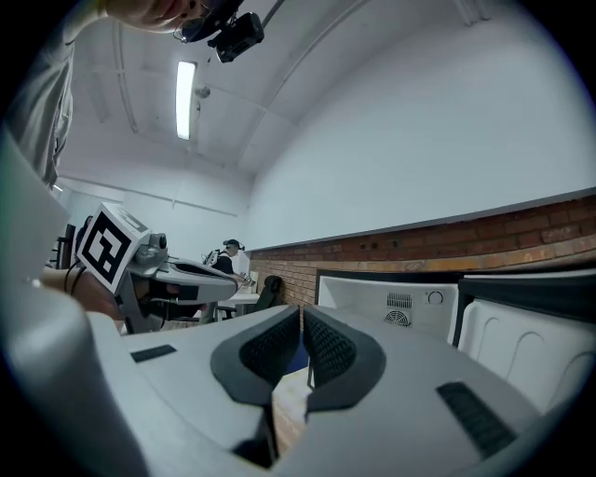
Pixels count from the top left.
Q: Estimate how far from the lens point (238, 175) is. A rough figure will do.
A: 2.7 meters
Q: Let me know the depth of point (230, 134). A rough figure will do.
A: 1.9 meters
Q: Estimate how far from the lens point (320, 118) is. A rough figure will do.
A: 1.2 meters
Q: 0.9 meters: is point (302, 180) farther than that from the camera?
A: yes
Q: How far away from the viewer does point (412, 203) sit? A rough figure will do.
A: 0.5 meters
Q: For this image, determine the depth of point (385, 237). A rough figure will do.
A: 0.7 meters
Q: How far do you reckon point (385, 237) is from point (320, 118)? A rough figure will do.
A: 1.3 meters
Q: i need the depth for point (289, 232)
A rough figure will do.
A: 1.3 meters
